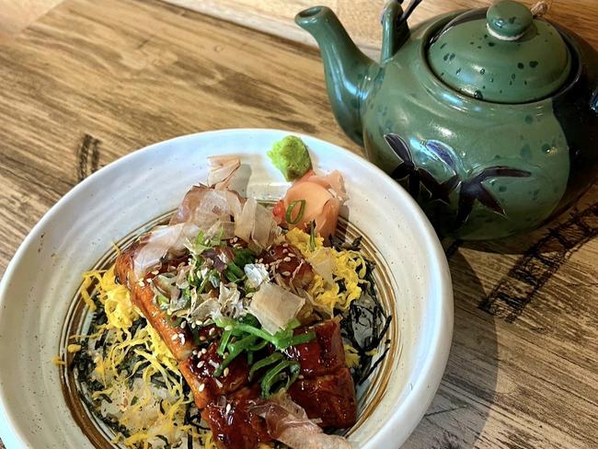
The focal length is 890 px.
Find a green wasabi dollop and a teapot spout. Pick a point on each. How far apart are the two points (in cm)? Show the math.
Green wasabi dollop: at (291, 157), depth ≈ 48.8 cm
Teapot spout: at (339, 67), depth ≈ 48.9 cm
Difference in the image plane ≈ 5.6 cm
Depth difference = 48.9 − 48.8 = 0.1 cm
Distance = √(difference in the image plane² + depth difference²) = √(5.6² + 0.1²) = 5.6 cm
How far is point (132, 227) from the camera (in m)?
0.496
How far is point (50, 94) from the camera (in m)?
0.625
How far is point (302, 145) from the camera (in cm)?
48.9
